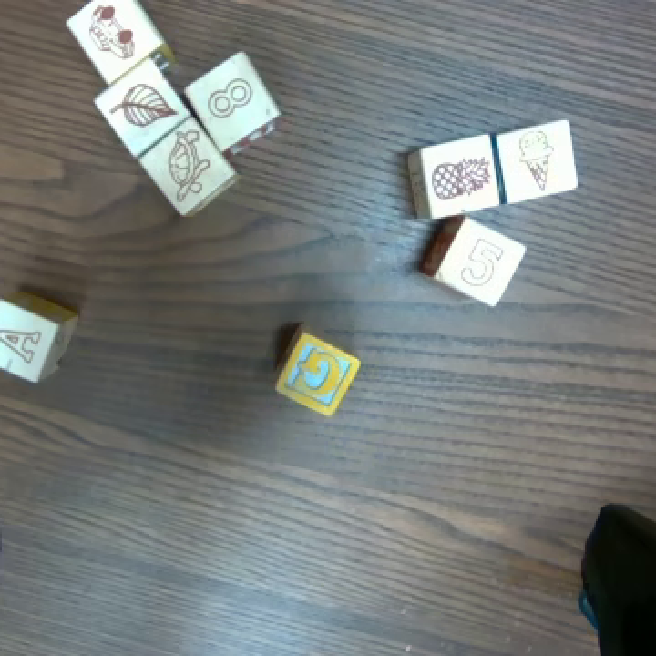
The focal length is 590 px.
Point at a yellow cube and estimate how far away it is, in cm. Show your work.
Position in the image: (317, 369)
Endpoints: (286, 360), (346, 390)
Size in pixels = sqrt((346 - 286)^2 + (390 - 360)^2) = 67 px
Real size ≈ 3.0 cm
Depth = focal length * real size / size in pixels = 590 * 3.0 / 67 = 26.4 cm
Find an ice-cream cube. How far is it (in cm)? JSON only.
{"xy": [538, 161], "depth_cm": 24.7}
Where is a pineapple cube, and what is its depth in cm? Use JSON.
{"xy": [454, 179], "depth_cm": 24.9}
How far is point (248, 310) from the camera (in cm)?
29.2
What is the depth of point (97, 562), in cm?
31.8
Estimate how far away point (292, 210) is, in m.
0.283
